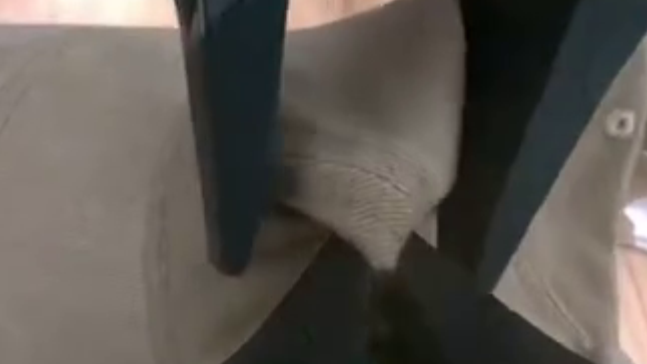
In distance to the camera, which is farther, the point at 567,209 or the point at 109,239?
the point at 567,209

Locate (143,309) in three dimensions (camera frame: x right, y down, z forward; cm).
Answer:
(-3.0, 2.1, 10.8)

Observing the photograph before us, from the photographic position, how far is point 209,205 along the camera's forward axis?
0.316ft

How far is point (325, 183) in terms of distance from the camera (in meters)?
0.10

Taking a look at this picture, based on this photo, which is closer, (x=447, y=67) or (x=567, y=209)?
(x=447, y=67)

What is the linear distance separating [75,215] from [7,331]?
0.02m

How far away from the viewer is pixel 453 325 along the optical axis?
0.07m

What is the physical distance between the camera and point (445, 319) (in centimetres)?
7.4

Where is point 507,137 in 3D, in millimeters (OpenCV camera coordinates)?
(30, -8, 108)

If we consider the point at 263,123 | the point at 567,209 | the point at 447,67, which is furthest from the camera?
the point at 567,209

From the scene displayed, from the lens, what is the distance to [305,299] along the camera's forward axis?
0.08 metres

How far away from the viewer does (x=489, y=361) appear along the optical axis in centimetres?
6.5

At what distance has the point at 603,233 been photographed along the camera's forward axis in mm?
164

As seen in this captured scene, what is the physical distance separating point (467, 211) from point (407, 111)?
0.02 metres

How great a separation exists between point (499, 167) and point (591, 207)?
0.223 ft

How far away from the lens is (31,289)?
109 mm

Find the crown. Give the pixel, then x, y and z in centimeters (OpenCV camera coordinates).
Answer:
(357, 191), at (0.5, 0.1, 9.8)

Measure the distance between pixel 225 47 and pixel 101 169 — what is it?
1.54 inches
